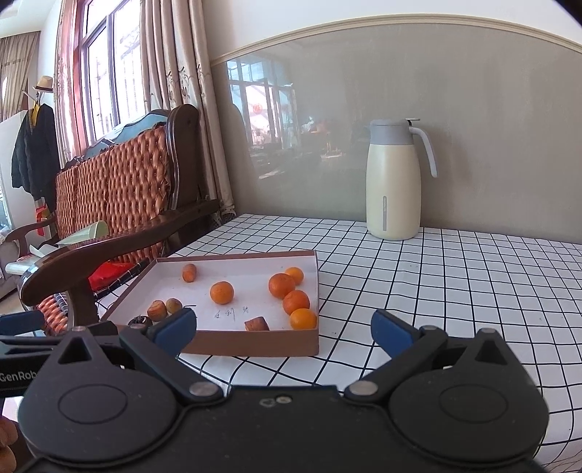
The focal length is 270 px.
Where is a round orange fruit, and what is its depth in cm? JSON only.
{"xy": [295, 299], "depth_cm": 37.9}
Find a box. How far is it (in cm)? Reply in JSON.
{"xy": [221, 334], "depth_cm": 31.4}
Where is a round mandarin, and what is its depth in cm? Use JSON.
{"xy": [295, 273], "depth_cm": 46.0}
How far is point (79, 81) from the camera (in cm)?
135.0
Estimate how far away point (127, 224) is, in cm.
91.5
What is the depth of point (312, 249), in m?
0.603
